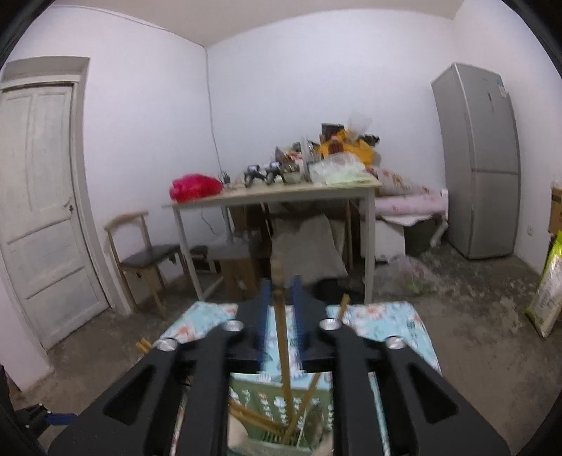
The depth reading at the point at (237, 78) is 2.05 m.
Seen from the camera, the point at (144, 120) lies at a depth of 1.45 m.
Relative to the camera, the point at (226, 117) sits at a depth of 2.25 m.
